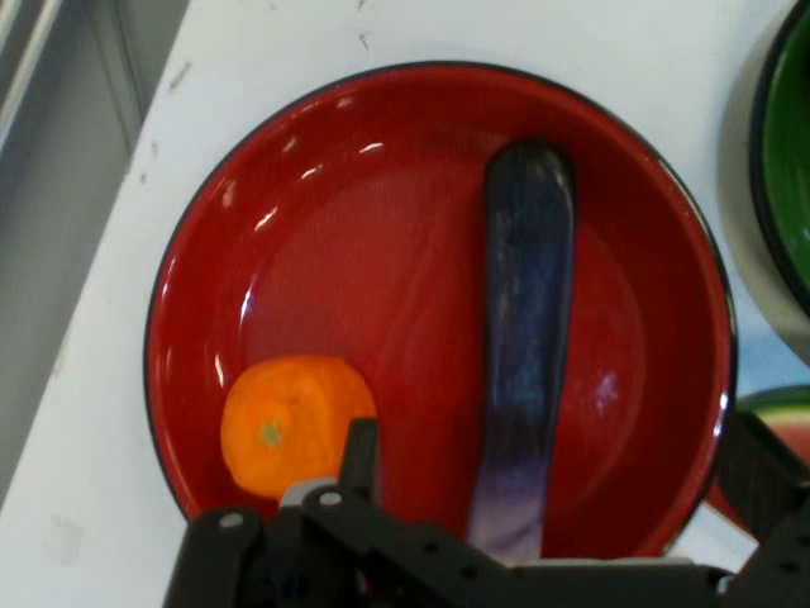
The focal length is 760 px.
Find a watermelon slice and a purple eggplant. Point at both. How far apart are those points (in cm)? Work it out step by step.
Watermelon slice: at (781, 413), depth ≈ 28.4 cm
Purple eggplant: at (525, 317), depth ≈ 30.4 cm
Difference across the image ≈ 9.7 cm
Depth difference = 30.4 − 28.4 = 2.0 cm
Straight-line distance = √(difference across the image² + depth difference²) = √(9.7² + 2.0²) = 9.9 cm
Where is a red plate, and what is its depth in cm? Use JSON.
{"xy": [379, 241], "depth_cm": 36.1}
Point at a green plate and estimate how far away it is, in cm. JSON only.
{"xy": [791, 190], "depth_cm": 31.5}
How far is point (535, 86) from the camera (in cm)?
32.3
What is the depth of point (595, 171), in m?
0.327
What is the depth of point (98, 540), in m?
0.363
